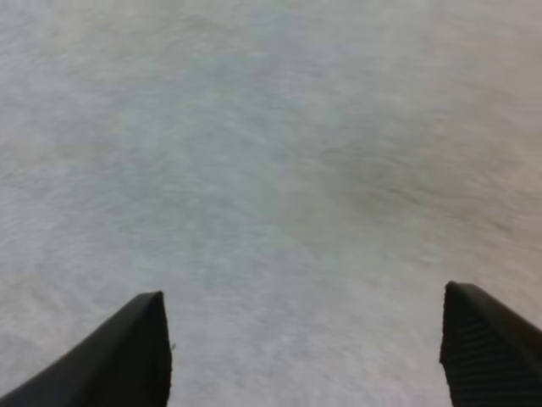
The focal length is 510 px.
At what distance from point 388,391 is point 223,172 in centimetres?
17.5

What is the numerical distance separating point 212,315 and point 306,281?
0.215 ft

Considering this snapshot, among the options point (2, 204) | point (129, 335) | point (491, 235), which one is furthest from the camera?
point (2, 204)

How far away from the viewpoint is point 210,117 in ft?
1.166

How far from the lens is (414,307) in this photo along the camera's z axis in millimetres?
324

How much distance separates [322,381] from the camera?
324mm

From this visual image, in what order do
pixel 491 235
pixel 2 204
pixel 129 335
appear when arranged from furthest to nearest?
pixel 2 204
pixel 491 235
pixel 129 335

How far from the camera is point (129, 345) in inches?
3.56

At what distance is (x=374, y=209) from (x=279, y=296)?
0.275 feet

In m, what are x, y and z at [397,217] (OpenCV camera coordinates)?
(0.078, 0.004, 0.334)

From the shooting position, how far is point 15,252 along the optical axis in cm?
35.6

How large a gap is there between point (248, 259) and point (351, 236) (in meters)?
0.069

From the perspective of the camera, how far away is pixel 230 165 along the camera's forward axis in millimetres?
350

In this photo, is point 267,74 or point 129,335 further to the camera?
point 267,74

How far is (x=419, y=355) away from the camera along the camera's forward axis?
32.0cm

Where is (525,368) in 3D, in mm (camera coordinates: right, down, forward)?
(39, 24, 81)

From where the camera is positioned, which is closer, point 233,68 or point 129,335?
point 129,335

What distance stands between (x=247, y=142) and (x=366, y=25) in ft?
0.373

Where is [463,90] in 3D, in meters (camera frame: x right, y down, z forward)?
(0.122, -0.080, 0.341)

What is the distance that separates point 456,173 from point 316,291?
118 mm

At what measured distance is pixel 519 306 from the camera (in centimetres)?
31.8

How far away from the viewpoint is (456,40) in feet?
1.137

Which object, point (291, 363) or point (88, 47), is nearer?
point (291, 363)
